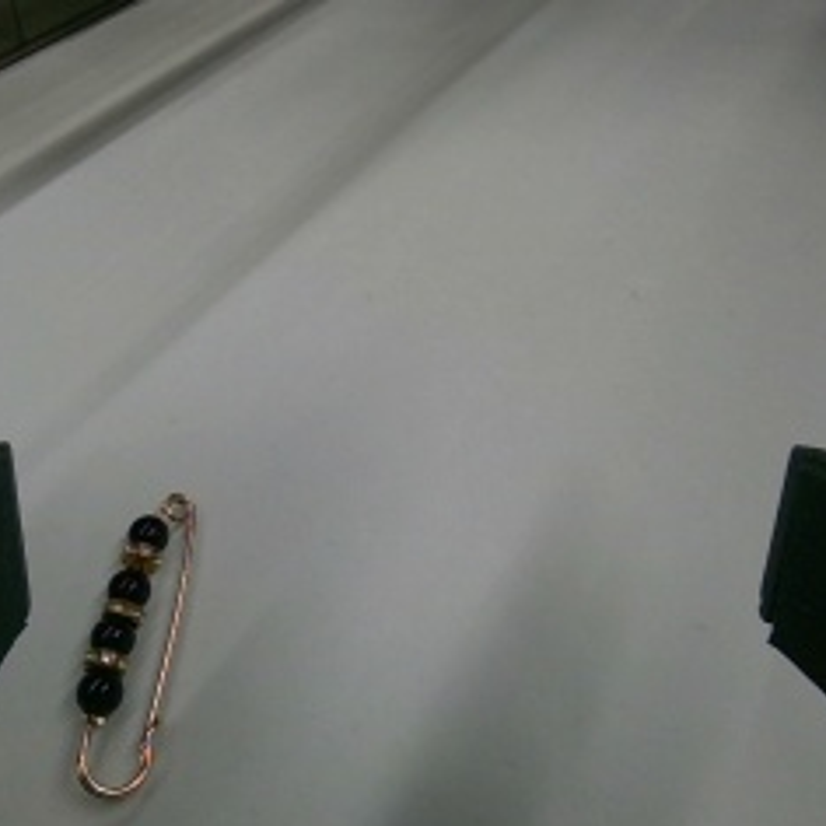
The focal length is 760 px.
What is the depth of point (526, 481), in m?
0.162
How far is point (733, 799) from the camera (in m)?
0.125
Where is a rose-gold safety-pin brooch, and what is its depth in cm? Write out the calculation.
Location: (110, 638)
Endpoints: (100, 797), (159, 509)
Span in the image = √((159 − 100)² + (797 − 509)²) = 294 px
Physical span ≈ 5.0 cm
Distance = focal length × physical span ÷ span in the image = 760 × 5.0 ÷ 294 = 12.9 cm
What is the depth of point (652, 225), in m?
0.218
